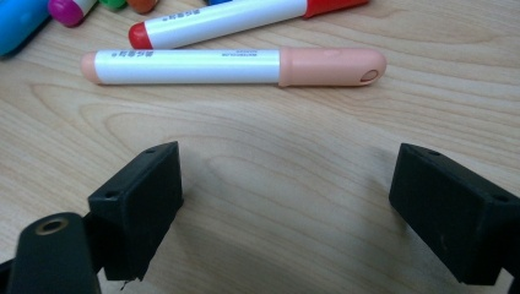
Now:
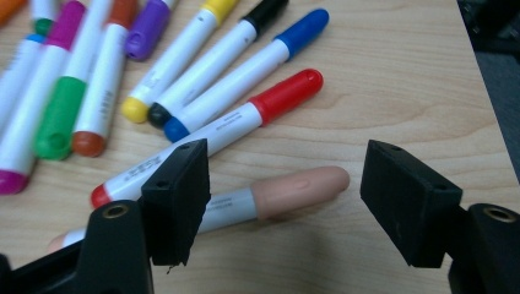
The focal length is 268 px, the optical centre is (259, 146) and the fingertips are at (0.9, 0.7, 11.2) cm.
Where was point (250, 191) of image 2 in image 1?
[278, 51]
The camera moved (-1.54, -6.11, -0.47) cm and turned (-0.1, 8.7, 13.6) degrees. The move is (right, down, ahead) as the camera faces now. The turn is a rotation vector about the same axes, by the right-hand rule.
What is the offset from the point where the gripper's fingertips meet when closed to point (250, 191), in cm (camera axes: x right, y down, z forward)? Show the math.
Same point in image 1: (278, 51)
Lens distortion: small
Without the rotation = (278, 51) rotated by (0.1, -8.7, -13.6) degrees = (214, 53)
Parallax in y = 53 - 191 = -138 px
Pixels from centre = 53 - 146 = -93 px
Depth = (focal length * move down - pixels from centre * move ahead) / parallax = (268 * (-6.11) - (-93) * (-0.47)) / (-138) = (-1637.48 - 43.71) / (-138) = -1681.19 / (-138) = 12.2 cm
Right of the camera = (x - centre x) * depth / focal length = (250 - 259) * 12.2 / 268 = -0.4 cm
Down from the camera = (y - centre y) * depth / focal length = (191 - 146) * 12.2 / 268 = 2.0 cm
From the fingertips = (right, down, depth) - fingertips = (-0.4, 2.0, 12.2) - (0.9, 0.7, 11.2) = (-1.3, 1.3, 1.0) cm
Would the fingertips close on that exact spot? maybe
